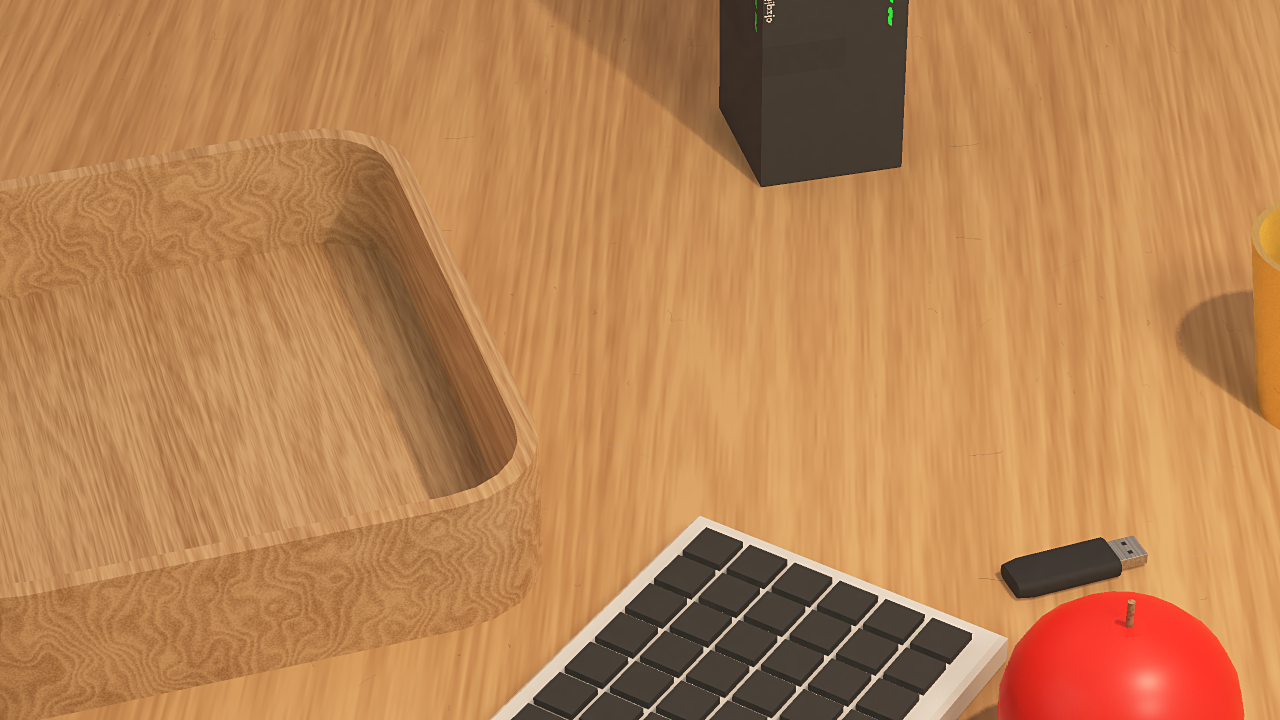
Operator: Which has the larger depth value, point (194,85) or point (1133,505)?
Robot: point (194,85)
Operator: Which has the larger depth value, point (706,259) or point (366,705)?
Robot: point (706,259)
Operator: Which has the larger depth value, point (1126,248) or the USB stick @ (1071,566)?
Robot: point (1126,248)
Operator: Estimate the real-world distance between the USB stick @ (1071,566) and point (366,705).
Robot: 26 centimetres
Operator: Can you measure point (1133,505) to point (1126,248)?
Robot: 18 centimetres
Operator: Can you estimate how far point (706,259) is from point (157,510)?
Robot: 27 centimetres
